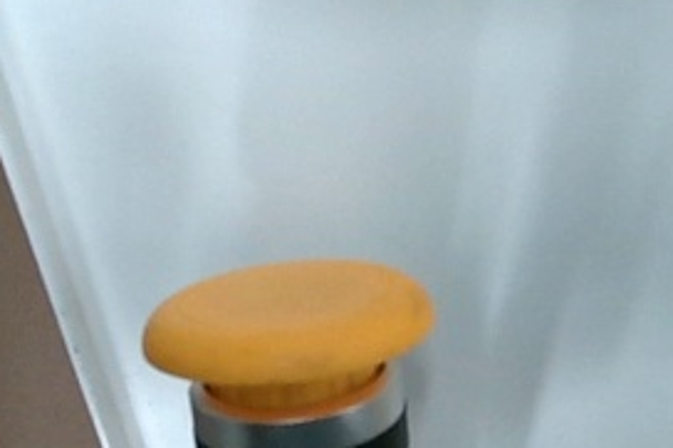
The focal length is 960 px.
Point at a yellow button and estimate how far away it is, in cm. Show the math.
Position in the image: (283, 337)
Opposite edges: (144, 336), (426, 336)
Span in the image = 426 − 144 = 282 px
Actual span ≈ 4.2 cm
Distance = focal length × actual span / span in the image = 960 × 4.2 / 282 = 14.3 cm
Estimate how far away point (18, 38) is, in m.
0.260
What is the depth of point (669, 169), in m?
0.252
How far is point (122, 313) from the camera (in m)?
0.272
